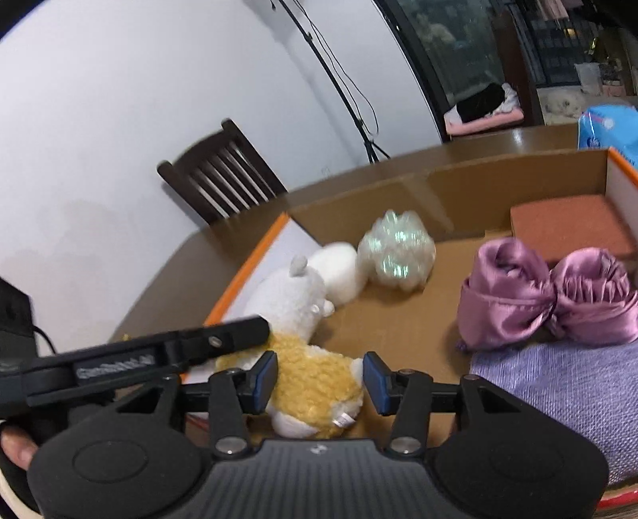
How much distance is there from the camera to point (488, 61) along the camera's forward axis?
111.4cm

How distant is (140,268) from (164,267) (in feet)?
0.237

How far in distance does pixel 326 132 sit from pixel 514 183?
160.3 centimetres

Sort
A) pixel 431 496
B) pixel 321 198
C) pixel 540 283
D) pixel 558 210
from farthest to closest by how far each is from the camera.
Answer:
pixel 321 198 → pixel 558 210 → pixel 540 283 → pixel 431 496

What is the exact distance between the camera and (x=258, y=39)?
1127mm

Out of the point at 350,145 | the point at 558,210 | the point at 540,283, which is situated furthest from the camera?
the point at 350,145

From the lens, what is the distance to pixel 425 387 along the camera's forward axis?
3.53 inches

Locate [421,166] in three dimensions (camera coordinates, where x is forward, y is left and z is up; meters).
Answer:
(0.389, -0.149, 0.179)

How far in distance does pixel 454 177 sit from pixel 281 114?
1.311m

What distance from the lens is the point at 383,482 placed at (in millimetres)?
43

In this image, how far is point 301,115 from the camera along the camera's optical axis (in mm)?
1375

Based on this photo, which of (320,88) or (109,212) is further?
(320,88)

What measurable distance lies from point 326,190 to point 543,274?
0.417 m

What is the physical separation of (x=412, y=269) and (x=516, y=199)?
112 millimetres

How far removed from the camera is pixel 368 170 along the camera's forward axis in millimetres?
469

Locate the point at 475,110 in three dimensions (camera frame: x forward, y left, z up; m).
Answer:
(1.058, -0.729, 0.834)

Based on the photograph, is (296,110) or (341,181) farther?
(296,110)

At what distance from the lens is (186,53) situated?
2.597 ft

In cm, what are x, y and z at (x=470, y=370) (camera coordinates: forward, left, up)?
(15.4, -8.9, -4.7)

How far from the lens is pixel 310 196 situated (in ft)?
1.686

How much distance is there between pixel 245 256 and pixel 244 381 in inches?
15.17

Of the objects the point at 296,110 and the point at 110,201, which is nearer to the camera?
the point at 110,201

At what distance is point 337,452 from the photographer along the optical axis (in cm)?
5.2
